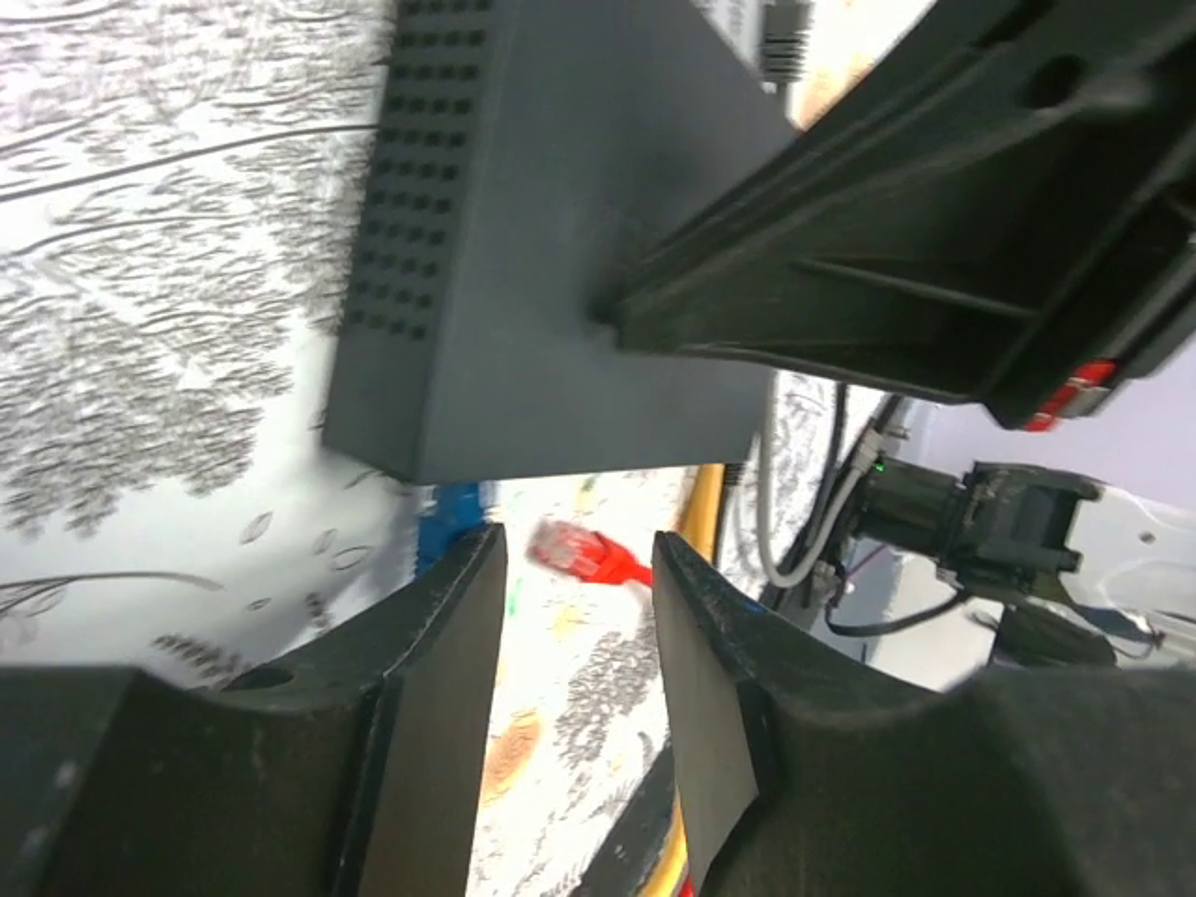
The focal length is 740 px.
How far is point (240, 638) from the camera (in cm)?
12.7
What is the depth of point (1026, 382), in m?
0.146
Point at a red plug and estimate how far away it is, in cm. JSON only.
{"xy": [570, 550], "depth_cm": 19.5}
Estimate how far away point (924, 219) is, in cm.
13.3
